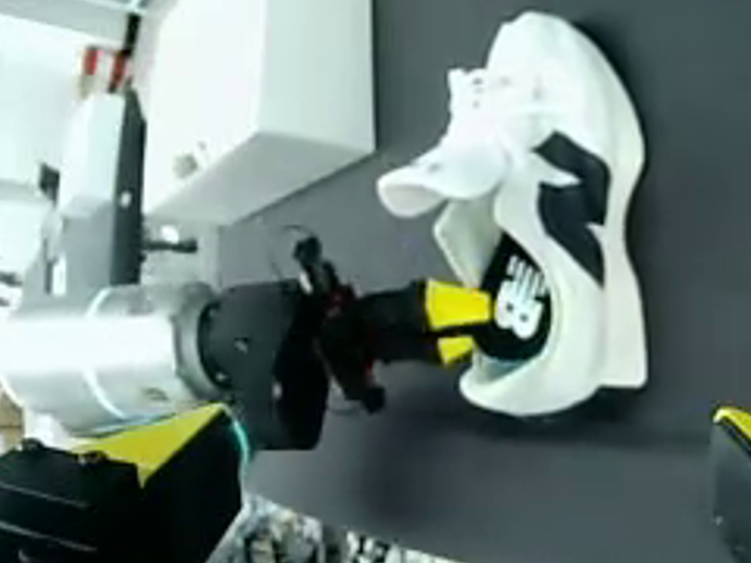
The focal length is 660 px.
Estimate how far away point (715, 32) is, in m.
0.43
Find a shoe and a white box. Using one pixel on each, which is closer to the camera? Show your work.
Shoe: at (530, 170), depth ≈ 41.6 cm
White box: at (261, 104), depth ≈ 60.0 cm
Compare the depths: 41.6 < 60.0
Answer: shoe
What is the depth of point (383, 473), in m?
0.61
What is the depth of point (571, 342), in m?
0.40
